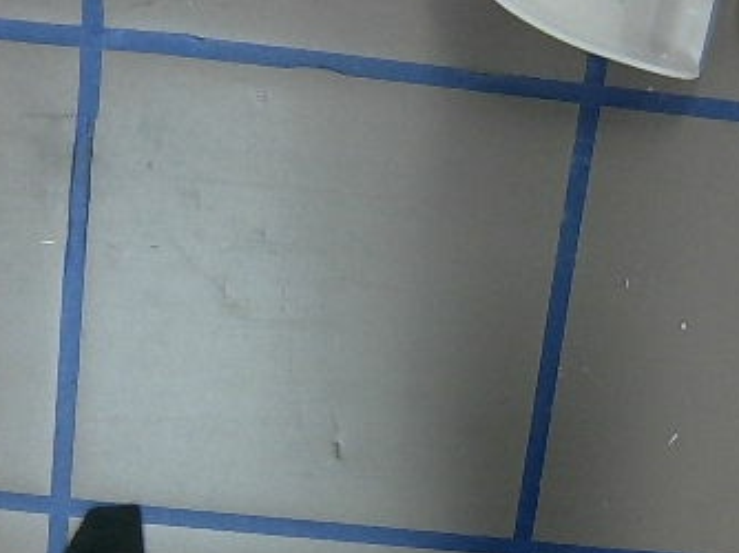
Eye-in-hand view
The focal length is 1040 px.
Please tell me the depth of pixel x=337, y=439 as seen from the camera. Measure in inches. approx. 20.7 inches
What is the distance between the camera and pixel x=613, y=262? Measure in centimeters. approx. 51.2 centimeters
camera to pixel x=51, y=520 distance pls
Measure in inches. approx. 20.9 inches
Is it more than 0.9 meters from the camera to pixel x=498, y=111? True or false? false
